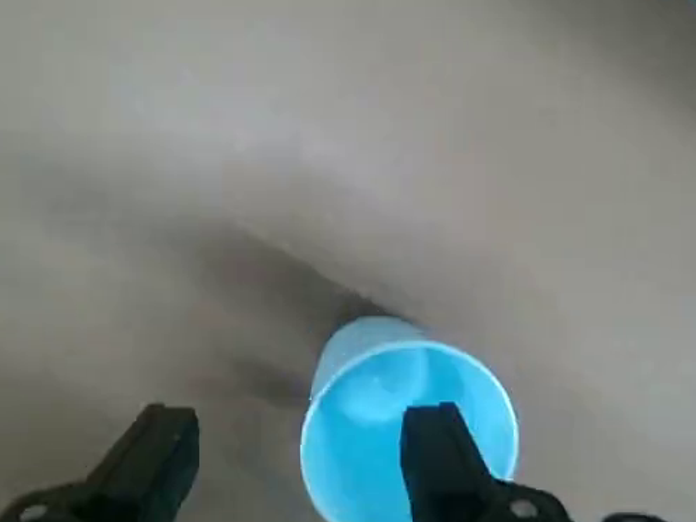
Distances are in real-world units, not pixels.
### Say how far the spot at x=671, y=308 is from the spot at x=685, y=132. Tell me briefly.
Roughly 0.089 m in a straight line.

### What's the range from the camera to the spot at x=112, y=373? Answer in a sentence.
I'd say 0.256 m.

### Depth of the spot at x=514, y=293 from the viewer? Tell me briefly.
Depth: 0.272 m.

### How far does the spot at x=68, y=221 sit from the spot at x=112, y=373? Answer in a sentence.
I get 0.075 m.

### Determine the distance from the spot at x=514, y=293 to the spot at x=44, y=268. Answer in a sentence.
It's about 0.224 m.

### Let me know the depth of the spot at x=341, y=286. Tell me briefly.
Looks like 0.262 m.

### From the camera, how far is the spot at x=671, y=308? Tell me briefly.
Roughly 0.283 m from the viewpoint.

